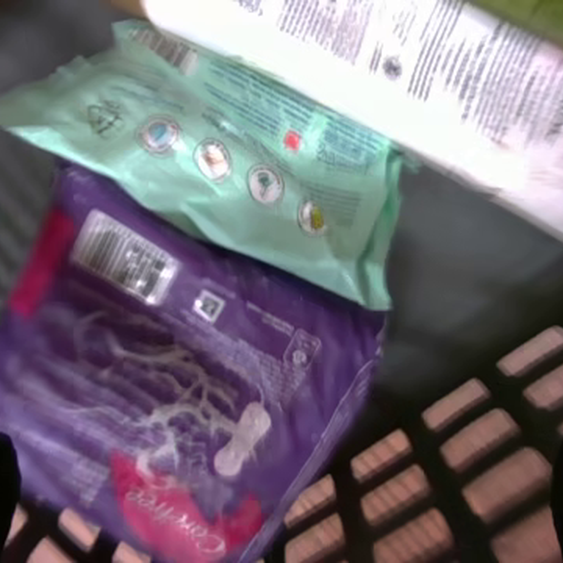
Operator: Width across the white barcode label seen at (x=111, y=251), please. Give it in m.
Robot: 0.018 m
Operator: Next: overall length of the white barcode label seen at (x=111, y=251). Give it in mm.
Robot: 34 mm
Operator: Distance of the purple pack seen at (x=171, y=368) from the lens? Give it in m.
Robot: 0.174 m
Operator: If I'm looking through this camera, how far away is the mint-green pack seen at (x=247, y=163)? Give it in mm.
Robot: 163 mm
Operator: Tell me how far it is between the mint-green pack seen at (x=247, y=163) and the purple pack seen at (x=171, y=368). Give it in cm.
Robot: 7.4 cm
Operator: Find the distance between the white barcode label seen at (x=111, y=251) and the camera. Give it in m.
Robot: 0.168 m
